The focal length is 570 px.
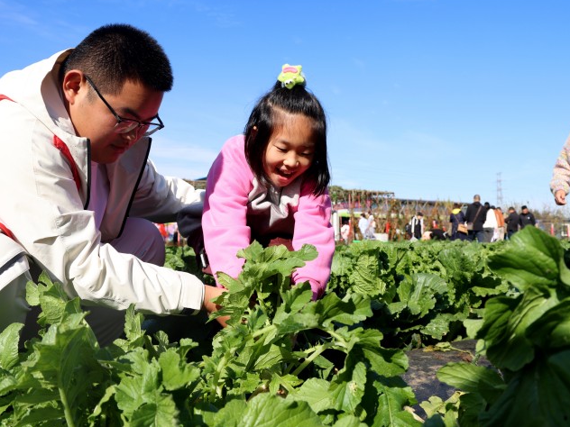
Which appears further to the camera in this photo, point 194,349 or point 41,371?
point 194,349

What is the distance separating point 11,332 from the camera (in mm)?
1431

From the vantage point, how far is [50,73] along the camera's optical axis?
2352 millimetres

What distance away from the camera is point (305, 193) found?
3.06 m

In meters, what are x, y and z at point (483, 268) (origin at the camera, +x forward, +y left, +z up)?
(4.95, -1.72, -0.48)

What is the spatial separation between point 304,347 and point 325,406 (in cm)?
97

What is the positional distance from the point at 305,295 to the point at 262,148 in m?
1.43

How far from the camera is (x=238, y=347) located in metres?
1.56

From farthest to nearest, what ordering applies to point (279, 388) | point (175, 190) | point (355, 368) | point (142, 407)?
point (175, 190)
point (279, 388)
point (355, 368)
point (142, 407)

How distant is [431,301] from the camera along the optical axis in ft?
12.9

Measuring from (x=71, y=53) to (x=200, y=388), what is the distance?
1.68 meters

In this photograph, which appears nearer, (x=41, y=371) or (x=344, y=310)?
(x=41, y=371)

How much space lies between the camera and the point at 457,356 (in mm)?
3744

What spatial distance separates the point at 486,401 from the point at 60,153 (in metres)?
1.79

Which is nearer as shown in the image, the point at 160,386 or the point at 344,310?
the point at 160,386

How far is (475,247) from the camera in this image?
8.28 meters

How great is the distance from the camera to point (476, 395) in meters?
1.19

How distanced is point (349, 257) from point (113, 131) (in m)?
3.85

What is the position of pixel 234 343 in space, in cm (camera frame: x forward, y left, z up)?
(151, 13, -34)

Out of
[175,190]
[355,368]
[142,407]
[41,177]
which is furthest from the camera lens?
[175,190]

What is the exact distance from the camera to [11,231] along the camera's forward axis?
214 cm

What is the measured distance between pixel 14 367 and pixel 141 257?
1.84m

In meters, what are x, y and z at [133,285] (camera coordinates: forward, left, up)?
(2.09, 0.55, -0.26)
